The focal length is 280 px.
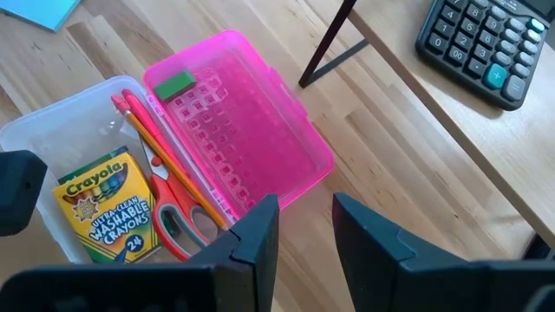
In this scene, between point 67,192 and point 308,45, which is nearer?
point 67,192

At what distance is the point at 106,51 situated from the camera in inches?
13.48

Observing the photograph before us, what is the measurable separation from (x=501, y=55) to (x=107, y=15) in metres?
0.449

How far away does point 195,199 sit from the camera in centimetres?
29.7

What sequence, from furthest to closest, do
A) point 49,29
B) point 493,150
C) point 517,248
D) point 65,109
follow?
point 517,248, point 49,29, point 65,109, point 493,150

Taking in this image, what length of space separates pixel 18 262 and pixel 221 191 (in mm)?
196

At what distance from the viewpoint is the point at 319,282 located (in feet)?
1.068

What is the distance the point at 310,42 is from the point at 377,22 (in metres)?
0.177

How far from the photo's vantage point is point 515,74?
262 mm

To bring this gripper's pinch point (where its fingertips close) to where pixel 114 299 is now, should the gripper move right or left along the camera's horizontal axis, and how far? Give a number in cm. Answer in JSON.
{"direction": "left", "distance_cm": 3.2}

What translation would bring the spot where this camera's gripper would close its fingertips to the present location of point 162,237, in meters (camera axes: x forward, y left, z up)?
(0.143, 0.119, -0.054)

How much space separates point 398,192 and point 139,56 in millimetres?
384

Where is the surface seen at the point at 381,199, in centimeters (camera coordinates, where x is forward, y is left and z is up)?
(37.7, -13.3, -5.8)

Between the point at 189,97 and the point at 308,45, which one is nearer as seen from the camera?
the point at 189,97

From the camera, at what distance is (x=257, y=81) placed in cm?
36.8

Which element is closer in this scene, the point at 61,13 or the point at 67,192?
the point at 67,192

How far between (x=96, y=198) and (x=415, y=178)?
39.1cm

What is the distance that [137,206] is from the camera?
0.882 ft

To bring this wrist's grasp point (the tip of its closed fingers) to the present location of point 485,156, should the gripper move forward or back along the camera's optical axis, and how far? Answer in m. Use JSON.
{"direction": "forward", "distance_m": 0.140}

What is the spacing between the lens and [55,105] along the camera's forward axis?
0.276 meters

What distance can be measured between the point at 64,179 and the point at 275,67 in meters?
0.284

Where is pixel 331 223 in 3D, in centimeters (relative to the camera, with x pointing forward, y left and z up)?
(35.0, -6.1, -8.3)

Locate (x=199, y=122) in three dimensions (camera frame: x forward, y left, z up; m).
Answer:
(0.342, 0.102, 0.042)

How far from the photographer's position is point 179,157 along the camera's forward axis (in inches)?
11.76

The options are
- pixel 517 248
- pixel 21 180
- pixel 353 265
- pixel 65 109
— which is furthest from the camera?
pixel 517 248

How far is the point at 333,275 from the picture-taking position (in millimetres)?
332

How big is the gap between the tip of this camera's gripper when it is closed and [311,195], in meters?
0.249
